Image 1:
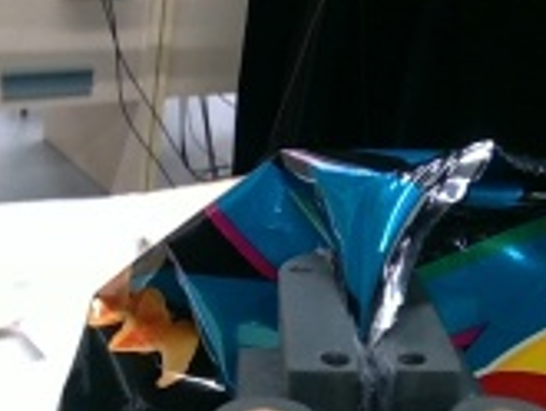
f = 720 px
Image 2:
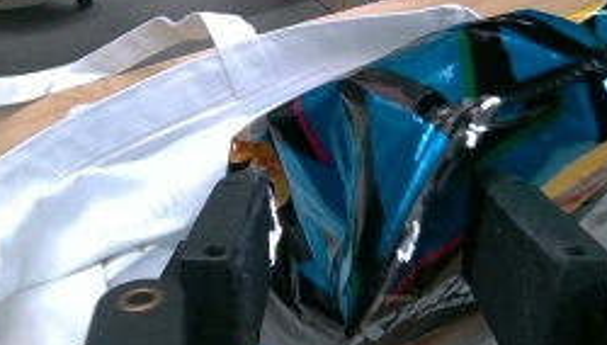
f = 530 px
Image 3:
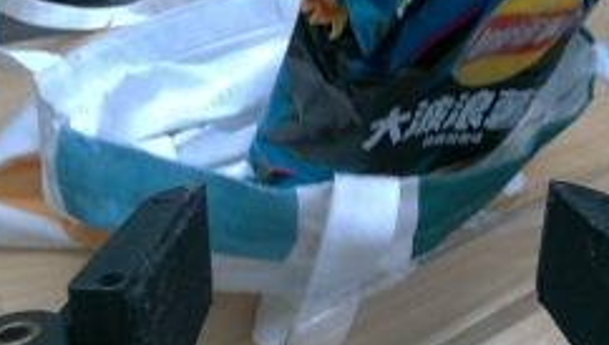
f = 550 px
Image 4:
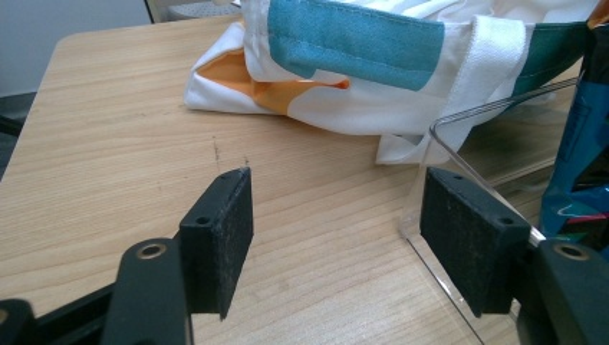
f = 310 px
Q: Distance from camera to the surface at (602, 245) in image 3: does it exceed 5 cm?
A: yes
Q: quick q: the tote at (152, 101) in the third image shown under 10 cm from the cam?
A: no
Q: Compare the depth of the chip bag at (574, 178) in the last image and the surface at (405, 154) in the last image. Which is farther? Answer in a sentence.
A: The surface at (405, 154) in the last image lies farther out.
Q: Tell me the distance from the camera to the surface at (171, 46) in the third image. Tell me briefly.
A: Estimated at 36.1 cm.
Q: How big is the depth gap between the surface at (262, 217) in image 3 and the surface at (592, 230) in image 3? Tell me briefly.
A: Looks like 10.6 cm.
